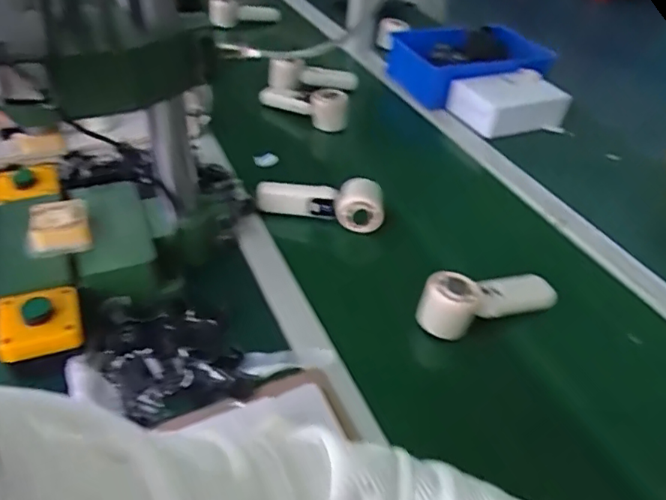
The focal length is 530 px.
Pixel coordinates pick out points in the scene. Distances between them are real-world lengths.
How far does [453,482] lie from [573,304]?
0.42 metres

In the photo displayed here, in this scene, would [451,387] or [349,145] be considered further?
[349,145]

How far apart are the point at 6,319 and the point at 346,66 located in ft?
2.58

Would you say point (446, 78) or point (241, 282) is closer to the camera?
point (241, 282)

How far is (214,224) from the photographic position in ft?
2.11

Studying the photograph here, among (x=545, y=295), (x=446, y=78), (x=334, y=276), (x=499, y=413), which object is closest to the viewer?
(x=499, y=413)

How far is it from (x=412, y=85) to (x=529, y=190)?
33.0cm

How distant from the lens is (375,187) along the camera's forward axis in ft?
2.40

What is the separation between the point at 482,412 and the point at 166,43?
0.47 metres

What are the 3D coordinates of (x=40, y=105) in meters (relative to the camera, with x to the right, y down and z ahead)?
(-0.229, -0.113, 0.420)

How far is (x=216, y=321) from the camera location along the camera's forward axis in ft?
1.91

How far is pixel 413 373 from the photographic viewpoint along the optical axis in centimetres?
60.3

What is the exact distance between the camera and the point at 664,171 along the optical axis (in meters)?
0.96

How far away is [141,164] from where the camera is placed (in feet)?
2.16

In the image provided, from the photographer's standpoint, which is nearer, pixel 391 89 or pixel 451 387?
pixel 451 387

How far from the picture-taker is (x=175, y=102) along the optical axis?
507 millimetres

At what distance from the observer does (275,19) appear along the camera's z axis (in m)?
1.43

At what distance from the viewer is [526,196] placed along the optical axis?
830 millimetres

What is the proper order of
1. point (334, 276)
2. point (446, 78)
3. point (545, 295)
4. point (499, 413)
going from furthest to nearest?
point (446, 78), point (334, 276), point (545, 295), point (499, 413)

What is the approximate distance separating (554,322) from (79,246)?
540mm

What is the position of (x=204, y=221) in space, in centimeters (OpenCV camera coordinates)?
(-15.3, -3.3, 63.3)

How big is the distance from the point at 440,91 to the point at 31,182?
70.5 centimetres

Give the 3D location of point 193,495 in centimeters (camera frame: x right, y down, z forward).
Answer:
(-5.4, 9.4, 20.4)
